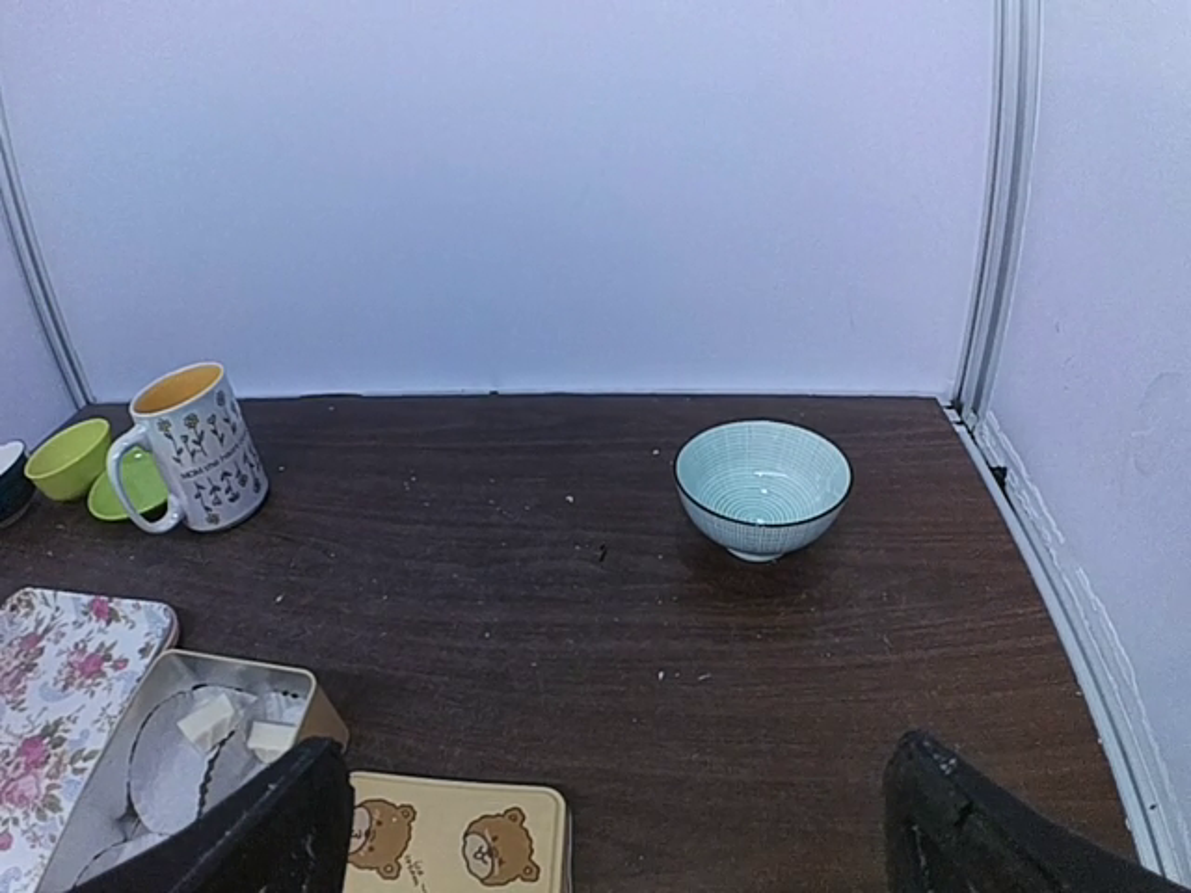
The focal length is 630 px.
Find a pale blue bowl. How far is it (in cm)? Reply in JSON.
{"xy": [763, 484], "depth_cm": 42.0}
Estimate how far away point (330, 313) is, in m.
0.621
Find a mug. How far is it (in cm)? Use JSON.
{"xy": [192, 428], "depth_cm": 40.6}
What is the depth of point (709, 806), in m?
0.260
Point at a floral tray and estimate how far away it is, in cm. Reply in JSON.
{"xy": [77, 652], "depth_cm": 33.2}
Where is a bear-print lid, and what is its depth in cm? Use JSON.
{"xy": [428, 836], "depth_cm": 24.2}
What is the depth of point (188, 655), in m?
0.290
